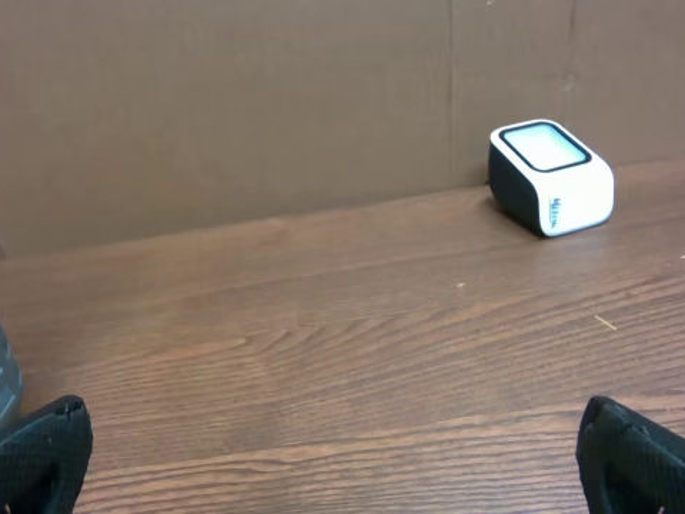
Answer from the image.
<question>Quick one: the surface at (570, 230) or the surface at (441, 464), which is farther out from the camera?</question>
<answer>surface at (570, 230)</answer>
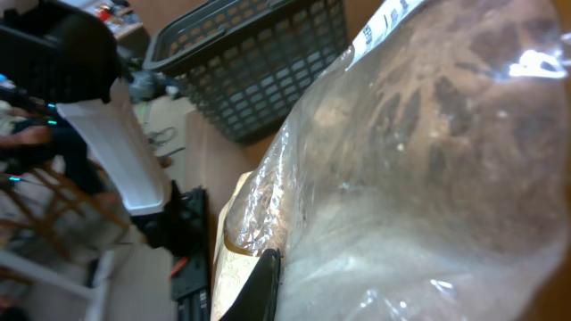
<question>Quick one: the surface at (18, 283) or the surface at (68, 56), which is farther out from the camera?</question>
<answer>surface at (18, 283)</answer>
